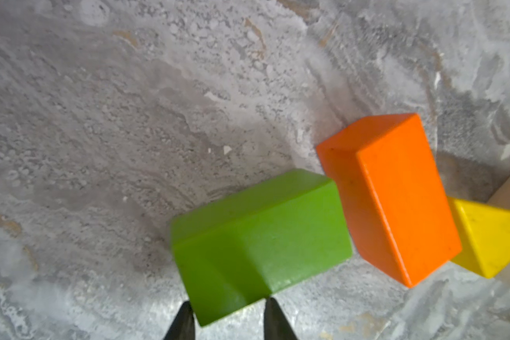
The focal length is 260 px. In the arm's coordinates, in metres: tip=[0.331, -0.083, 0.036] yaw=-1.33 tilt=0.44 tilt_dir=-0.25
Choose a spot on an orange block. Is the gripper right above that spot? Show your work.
Orange block: at (377, 158)
Going straight down, the gripper lands at: (229, 309)
Gap right in the picture ≈ 0.053 m
Gap up in the picture ≈ 0.052 m
Picture right, in the arm's axes = (cos(yaw), sin(yaw)) = (cos(-1.33), sin(-1.33)) = (0.238, -0.971)
Picture up, in the arm's axes = (-sin(yaw), cos(yaw)) = (0.971, 0.238)
Move = gap right × picture right + gap up × picture up = 0.053 × (0.238, -0.971) + 0.052 × (0.971, 0.238) = (0.063, -0.039) m
Goal = tip + move = (0.331, -0.083) + (0.063, -0.039) = (0.394, -0.122) m
Distance to move = √(0.063² + (-0.039)²) = 0.074 m
Lined up (within 0.02 m)? 0.074 ≥ 0.02, so no
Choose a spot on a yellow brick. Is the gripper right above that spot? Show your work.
Yellow brick: at (497, 232)
Going straight down, the gripper lands at: (229, 309)
Gap right in the picture ≈ 0.113 m
Gap up in the picture ≈ 0.022 m
Picture right, in the arm's axes = (cos(yaw), sin(yaw)) = (cos(-1.33), sin(-1.33)) = (0.238, -0.971)
Picture up, in the arm's axes = (-sin(yaw), cos(yaw)) = (0.971, 0.238)
Move = gap right × picture right + gap up × picture up = 0.113 × (0.238, -0.971) + 0.022 × (0.971, 0.238) = (0.048, -0.104) m
Goal = tip + move = (0.331, -0.083) + (0.048, -0.104) = (0.379, -0.187) m
Distance to move = √(0.048² + (-0.104)²) = 0.115 m
Lined up (within 0.02 m)? 0.115 ≥ 0.02, so no
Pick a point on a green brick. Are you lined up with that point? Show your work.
Green brick: at (257, 240)
Going straight down, the gripper lands at: (229, 309)
Gap right in the picture ≈ 0.009 m
Gap up in the picture ≈ 0.027 m
Picture right, in the arm's axes = (cos(yaw), sin(yaw)) = (cos(-1.33), sin(-1.33)) = (0.238, -0.971)
Picture up, in the arm's axes = (-sin(yaw), cos(yaw)) = (0.971, 0.238)
Move = gap right × picture right + gap up × picture up = 0.009 × (0.238, -0.971) + 0.027 × (0.971, 0.238) = (0.028, -0.002) m
Goal = tip + move = (0.331, -0.083) + (0.028, -0.002) = (0.359, -0.085) m
Distance to move = √(0.028² + (-0.002)²) = 0.028 m
Lined up (within 0.02 m)? 0.028 ≥ 0.02, so no
